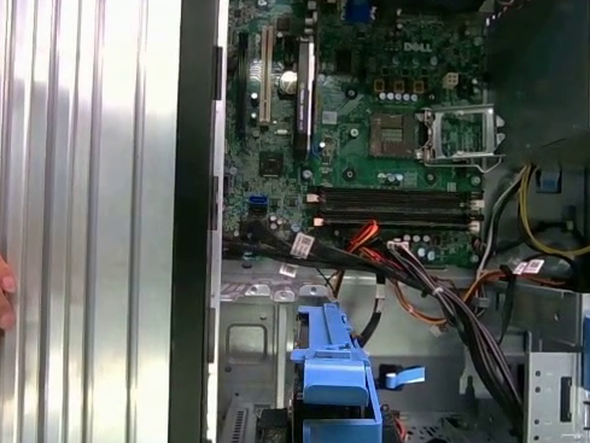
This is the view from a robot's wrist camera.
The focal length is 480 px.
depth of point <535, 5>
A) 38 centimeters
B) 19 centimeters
A)

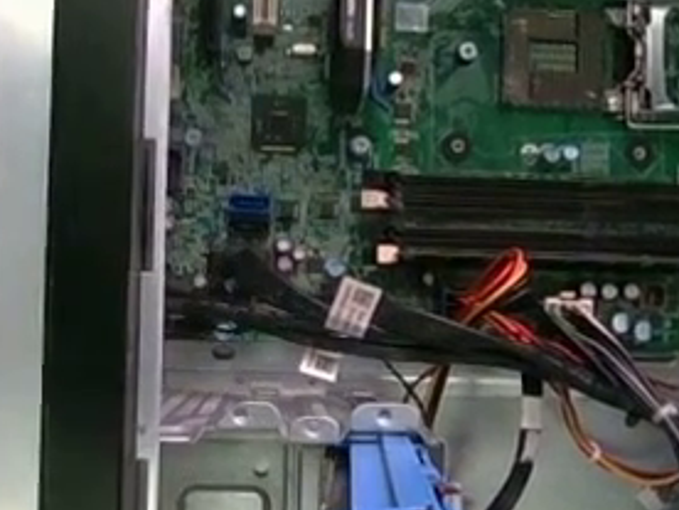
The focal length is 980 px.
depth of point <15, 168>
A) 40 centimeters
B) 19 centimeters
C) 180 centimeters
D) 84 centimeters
A)

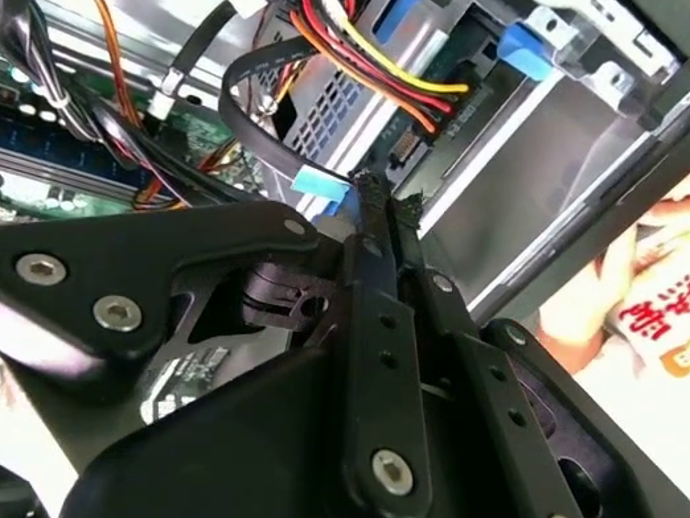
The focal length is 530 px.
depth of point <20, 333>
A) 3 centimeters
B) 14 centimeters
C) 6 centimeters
C)

